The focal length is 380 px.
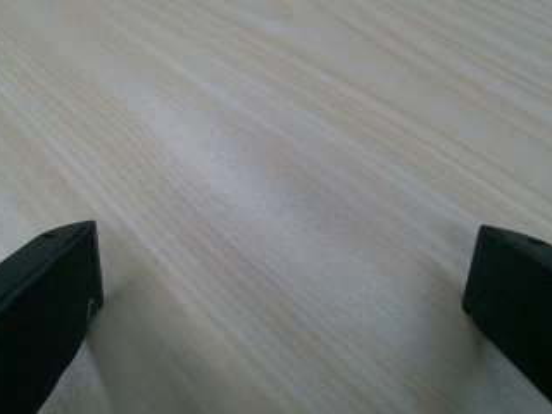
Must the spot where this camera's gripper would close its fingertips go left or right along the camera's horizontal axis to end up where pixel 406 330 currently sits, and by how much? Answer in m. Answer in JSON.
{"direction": "right", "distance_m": 0.033}

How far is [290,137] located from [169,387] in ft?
0.259

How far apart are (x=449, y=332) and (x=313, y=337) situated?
0.034 meters

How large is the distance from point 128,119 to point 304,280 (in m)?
0.076

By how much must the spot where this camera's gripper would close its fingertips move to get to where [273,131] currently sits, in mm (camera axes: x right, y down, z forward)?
(0, -33, 8)

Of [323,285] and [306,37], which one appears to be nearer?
[323,285]

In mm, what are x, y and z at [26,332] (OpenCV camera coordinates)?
(-41, 21, 58)

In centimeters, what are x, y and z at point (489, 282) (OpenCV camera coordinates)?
(4.4, 1.6, 8.2)

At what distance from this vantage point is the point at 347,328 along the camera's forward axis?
0.095m

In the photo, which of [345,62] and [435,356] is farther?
[345,62]

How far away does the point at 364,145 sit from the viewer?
0.121m

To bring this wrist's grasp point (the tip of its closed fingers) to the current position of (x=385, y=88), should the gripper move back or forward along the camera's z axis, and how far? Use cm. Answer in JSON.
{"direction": "forward", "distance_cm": 2.0}

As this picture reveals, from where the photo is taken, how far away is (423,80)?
135 mm

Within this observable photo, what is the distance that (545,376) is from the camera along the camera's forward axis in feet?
0.227

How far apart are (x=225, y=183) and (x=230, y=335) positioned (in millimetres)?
43

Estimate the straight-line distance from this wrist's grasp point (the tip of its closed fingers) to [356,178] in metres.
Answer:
0.030

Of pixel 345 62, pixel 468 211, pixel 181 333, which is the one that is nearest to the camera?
pixel 181 333

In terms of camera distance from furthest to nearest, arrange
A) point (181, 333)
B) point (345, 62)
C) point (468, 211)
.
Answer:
1. point (345, 62)
2. point (468, 211)
3. point (181, 333)

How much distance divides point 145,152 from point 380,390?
0.092 meters

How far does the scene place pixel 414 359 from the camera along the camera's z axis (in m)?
0.093

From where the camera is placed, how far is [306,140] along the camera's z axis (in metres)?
0.120

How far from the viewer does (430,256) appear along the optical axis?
0.106 m

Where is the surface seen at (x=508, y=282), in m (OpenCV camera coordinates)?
(0.045, 0.015, 0.076)

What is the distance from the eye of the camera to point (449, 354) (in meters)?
0.094

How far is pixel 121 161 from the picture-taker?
0.112 m

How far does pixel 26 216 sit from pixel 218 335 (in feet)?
0.215
